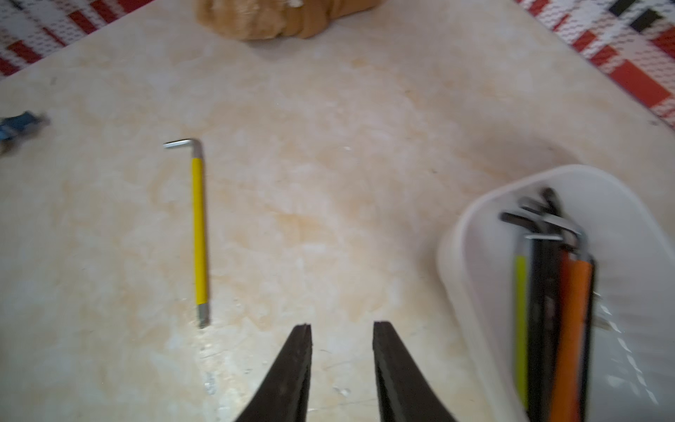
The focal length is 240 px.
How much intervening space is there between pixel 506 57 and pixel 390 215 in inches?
10.29

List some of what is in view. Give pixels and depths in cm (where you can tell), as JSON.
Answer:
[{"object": "yellow sleeve", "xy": [199, 233], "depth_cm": 23.8}, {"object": "shallow white plastic storage box", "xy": [628, 212]}]

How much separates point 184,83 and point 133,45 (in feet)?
0.304

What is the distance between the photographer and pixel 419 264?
23.8 centimetres

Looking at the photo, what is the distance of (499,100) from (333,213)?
247mm

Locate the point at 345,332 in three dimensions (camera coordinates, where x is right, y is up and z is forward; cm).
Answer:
(0.8, -10.8, 22.0)

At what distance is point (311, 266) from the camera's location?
0.235m

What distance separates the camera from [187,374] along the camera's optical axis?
8.27 inches

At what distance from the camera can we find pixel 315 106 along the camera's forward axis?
0.932 feet

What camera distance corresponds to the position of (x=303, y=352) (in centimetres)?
8.3

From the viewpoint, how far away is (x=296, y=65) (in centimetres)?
29.9

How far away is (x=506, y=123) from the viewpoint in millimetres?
285

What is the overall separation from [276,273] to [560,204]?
27.5 cm

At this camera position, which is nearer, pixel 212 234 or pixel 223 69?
pixel 212 234

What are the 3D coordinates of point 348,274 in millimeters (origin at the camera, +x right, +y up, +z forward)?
(11, -60, 234)

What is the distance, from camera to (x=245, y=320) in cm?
22.2

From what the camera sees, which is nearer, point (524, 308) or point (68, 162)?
point (524, 308)

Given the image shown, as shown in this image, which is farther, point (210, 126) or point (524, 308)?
point (210, 126)
